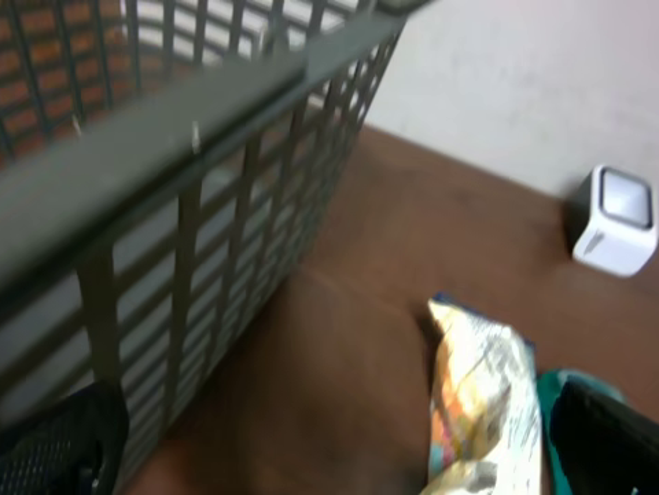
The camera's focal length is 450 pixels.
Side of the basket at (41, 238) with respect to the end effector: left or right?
Left
